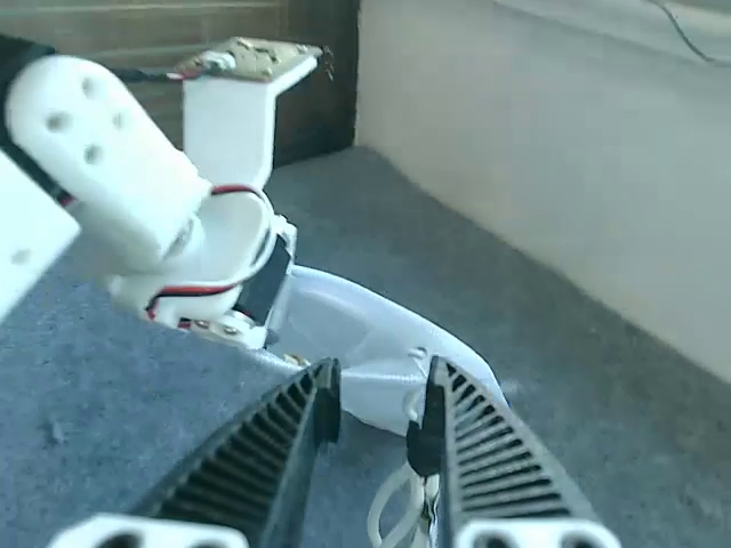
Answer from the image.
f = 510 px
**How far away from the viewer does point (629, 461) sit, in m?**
0.379 meters.

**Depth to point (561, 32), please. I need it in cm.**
43.8 centimeters.

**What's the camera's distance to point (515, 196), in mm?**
551 millimeters.

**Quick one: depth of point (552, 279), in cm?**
53.7 centimeters.

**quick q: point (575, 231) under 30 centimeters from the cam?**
No.

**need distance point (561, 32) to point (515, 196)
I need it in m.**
0.167 meters.

